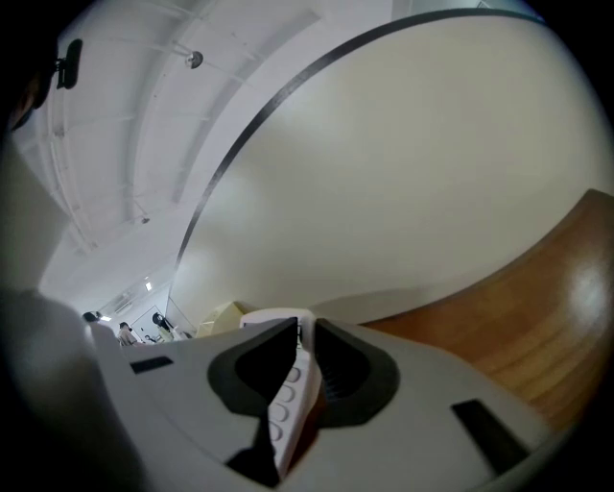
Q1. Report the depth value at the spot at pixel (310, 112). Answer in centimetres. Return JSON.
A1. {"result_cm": 9.3}

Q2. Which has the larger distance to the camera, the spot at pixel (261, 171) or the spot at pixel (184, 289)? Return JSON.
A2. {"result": "spot at pixel (184, 289)"}

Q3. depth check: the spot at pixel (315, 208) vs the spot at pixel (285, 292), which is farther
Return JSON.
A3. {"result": "spot at pixel (285, 292)"}

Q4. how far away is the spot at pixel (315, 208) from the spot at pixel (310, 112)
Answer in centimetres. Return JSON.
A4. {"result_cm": 8.2}

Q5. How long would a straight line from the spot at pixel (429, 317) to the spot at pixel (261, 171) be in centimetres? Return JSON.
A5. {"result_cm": 22.7}

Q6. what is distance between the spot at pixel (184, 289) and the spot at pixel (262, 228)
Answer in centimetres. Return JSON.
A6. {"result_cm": 40.8}

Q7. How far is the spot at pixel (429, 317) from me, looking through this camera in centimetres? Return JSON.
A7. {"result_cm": 11.7}

